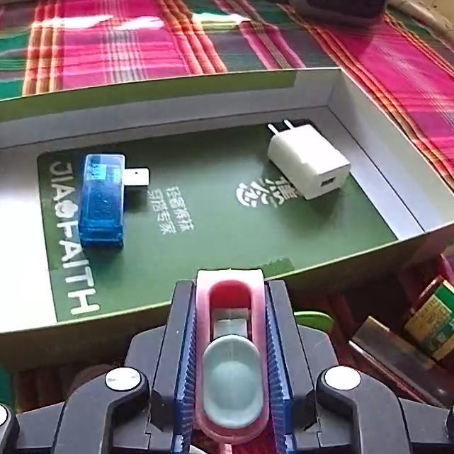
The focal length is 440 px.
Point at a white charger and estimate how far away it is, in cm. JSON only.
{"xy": [307, 167], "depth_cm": 24.0}
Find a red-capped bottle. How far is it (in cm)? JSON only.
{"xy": [452, 331], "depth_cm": 16.9}
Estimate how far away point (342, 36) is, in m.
0.43
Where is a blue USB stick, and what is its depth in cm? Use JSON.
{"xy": [100, 200], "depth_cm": 20.5}
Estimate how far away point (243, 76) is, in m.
0.27
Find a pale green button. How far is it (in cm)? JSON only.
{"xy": [229, 380], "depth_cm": 9.4}
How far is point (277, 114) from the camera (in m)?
0.30
